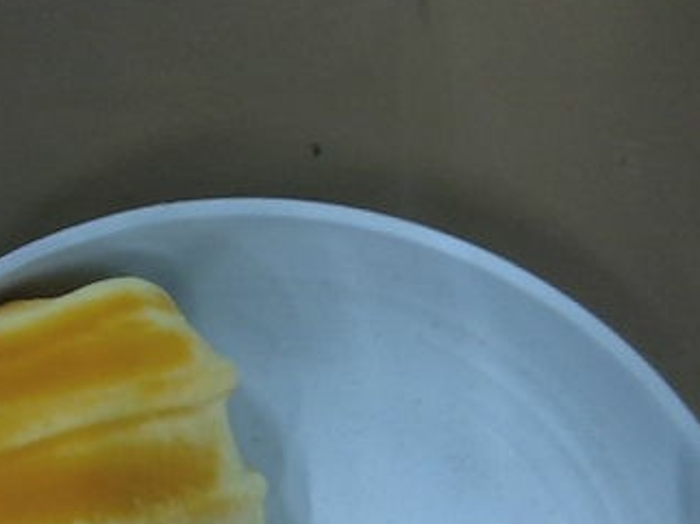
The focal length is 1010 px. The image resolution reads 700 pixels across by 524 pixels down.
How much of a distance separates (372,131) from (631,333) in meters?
0.07

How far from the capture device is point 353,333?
0.658ft

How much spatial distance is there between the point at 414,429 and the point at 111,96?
0.09 metres

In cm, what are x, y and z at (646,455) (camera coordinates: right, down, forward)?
(5.6, 3.6, 19.4)

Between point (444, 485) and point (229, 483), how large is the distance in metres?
0.05

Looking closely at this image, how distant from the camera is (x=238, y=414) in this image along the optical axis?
0.20 meters

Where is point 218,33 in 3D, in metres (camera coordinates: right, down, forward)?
(-0.026, -0.046, 0.206)

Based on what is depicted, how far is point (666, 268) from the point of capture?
20.8cm

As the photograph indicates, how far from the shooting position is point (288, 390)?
0.20m

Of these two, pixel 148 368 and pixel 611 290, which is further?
pixel 611 290

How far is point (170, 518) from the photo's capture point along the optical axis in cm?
16.9

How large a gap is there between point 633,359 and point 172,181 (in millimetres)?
96

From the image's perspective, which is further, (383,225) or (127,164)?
(127,164)

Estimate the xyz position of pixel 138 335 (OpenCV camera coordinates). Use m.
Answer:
(-0.037, 0.013, 0.176)

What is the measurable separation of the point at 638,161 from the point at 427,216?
0.04m

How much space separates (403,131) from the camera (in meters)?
0.21

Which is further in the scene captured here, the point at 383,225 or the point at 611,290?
the point at 611,290

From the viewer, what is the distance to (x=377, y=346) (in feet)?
0.66

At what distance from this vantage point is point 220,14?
20.6 centimetres

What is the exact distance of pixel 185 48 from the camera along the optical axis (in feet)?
0.68
